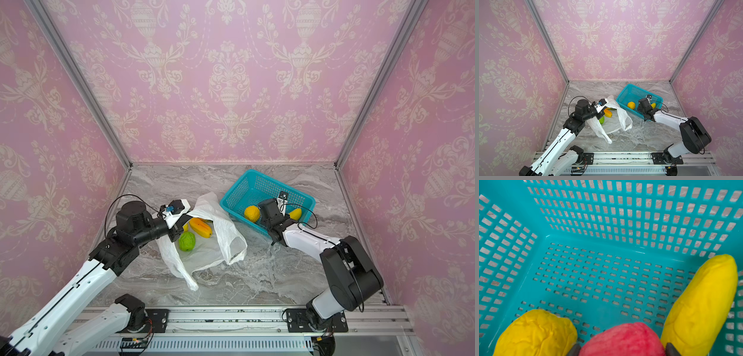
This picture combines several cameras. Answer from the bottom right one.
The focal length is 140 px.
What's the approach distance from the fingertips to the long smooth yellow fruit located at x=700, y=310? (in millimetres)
34
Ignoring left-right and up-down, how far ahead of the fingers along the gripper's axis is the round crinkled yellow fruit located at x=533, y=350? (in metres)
0.016
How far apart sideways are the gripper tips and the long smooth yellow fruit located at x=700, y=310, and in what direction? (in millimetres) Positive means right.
+72
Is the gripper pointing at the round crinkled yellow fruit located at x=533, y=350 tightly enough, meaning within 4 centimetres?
Nope
